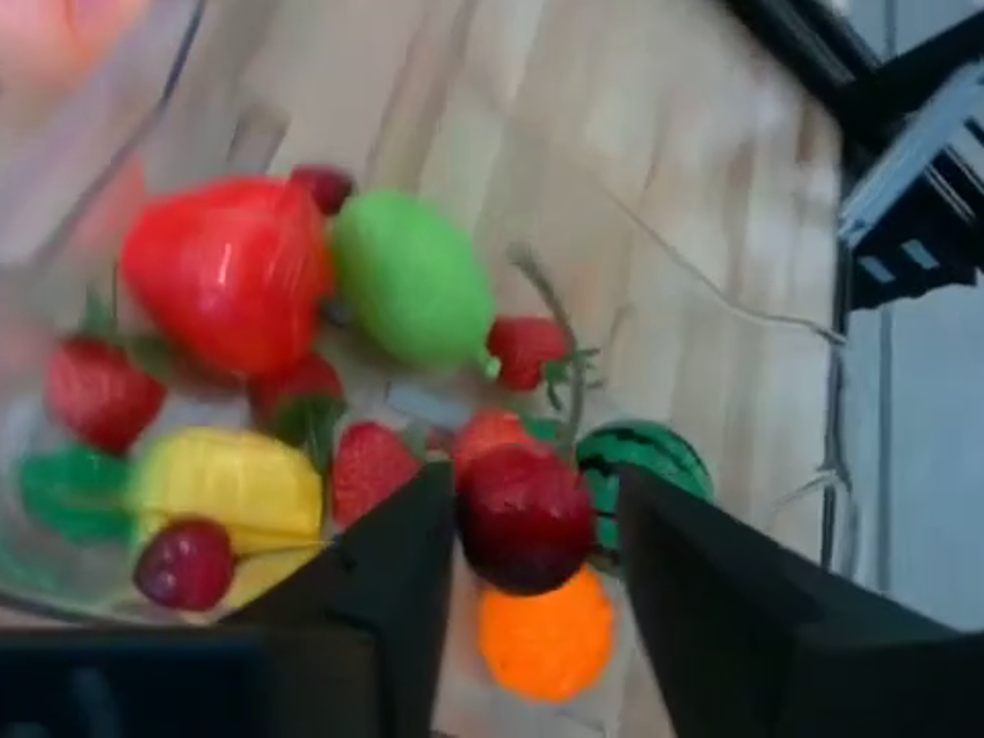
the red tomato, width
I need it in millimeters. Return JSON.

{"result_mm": 55}

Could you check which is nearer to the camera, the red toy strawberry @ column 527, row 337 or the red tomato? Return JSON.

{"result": "red tomato"}

